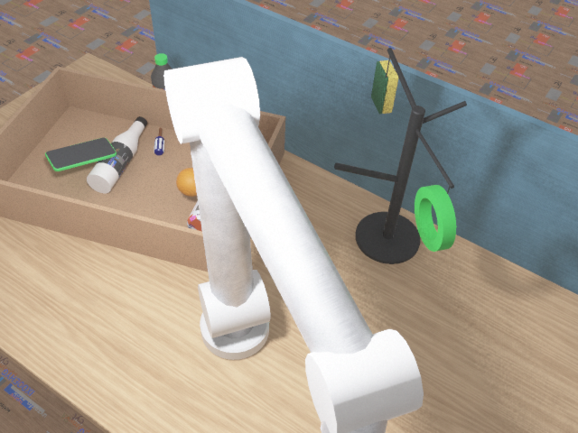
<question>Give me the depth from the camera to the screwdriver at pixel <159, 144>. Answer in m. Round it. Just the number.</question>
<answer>1.6</answer>
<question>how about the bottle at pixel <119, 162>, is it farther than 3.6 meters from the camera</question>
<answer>No</answer>
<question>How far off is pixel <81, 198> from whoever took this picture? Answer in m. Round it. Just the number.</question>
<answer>1.5</answer>
